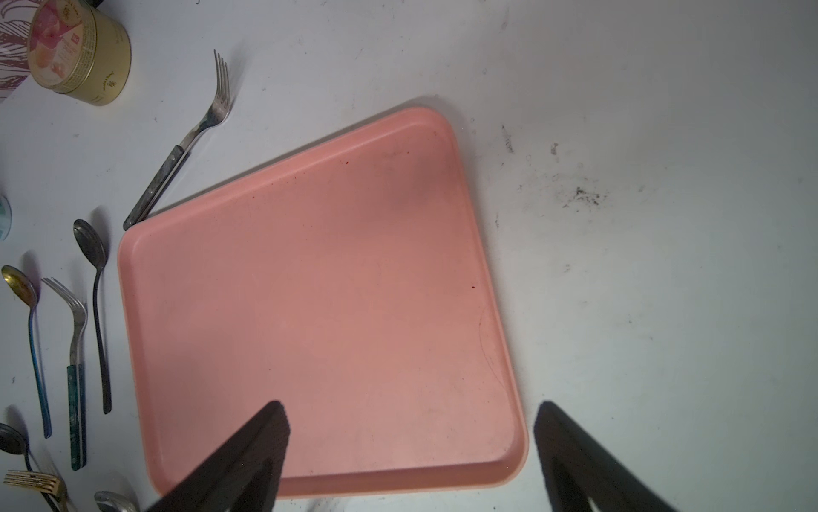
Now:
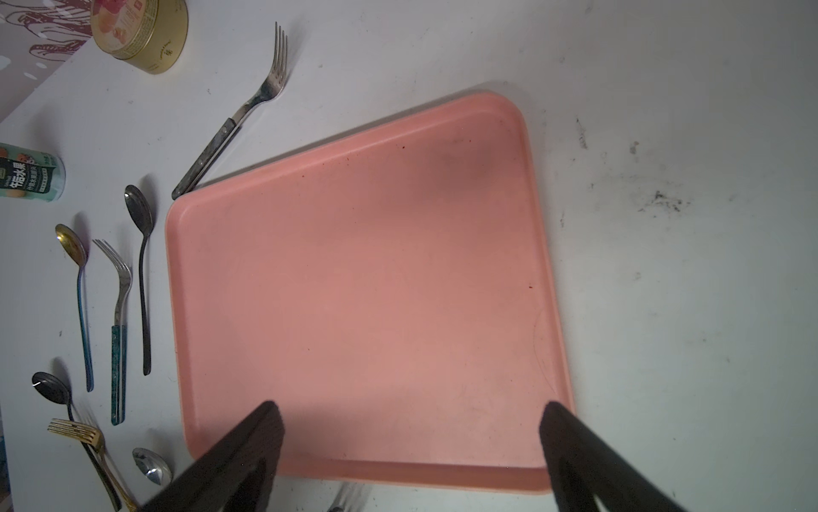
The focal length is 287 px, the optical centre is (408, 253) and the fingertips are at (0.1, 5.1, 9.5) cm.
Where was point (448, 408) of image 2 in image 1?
[407, 412]
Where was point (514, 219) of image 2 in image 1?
[454, 223]
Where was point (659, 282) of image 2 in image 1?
[586, 272]
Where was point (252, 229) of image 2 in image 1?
[207, 254]
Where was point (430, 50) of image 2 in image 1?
[365, 69]
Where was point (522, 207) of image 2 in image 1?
[460, 212]
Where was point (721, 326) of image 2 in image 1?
[642, 309]
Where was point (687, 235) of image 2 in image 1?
[606, 227]
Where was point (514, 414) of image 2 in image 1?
[468, 411]
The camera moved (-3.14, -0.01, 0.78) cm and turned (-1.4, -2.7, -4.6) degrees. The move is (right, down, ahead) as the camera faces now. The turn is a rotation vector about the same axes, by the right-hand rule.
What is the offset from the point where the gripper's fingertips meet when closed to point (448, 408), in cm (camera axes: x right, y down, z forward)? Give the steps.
Match in image 1: (407, 412)
Lens distortion: small
Without the rotation = (407, 412) rotated by (1.4, 2.7, 4.6) degrees = (408, 403)
Parallax in x = 408 - 448 = -40 px
Pixels from centre = 408 - 408 = 0 px
Depth = (focal length * move right - pixels from centre * move ahead) / parallax = (287 * (-3.14) - 0 * 0.78) / (-40) = (-901.18 - 0) / (-40) = -901.18 / (-40) = 22.5 cm
Right of the camera ~ 3.1 cm
Down from the camera ~ 11.3 cm
Offset = (right, down, depth) - fingertips = (3.1, 11.3, 22.5) - (0.1, 5.1, 9.5) = (3.0, 6.2, 13.0) cm
Is that point where the fingertips would close? no
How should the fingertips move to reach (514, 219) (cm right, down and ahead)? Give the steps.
Match in image 1: (454, 223)
Lens distortion: small
Without the rotation = (454, 223) rotated by (1.4, 2.7, 4.6) degrees = (471, 220)
Parallax in x = 471 - 514 = -43 px
Pixels from centre = 471 - 408 = 63 px
Depth = (focal length * move right - pixels from centre * move ahead) / parallax = (287 * (-3.14) - 63 * 0.78) / (-43) = (-901.18 - 49.14) / (-43) = -950.32 / (-43) = 22.1 cm
Right of the camera = (x - centre x) * depth / focal length = (514 - 408) * 22.1 / 287 = 8.2 cm
Down from the camera = (y - centre y) * depth / focal length = (219 - 253) * 22.1 / 287 = -2.6 cm
Offset = (right, down, depth) - fingertips = (8.2, -2.6, 22.1) - (0.1, 5.1, 9.5) = (8.1, -7.7, 12.6) cm
Is that point where the fingertips would close? no
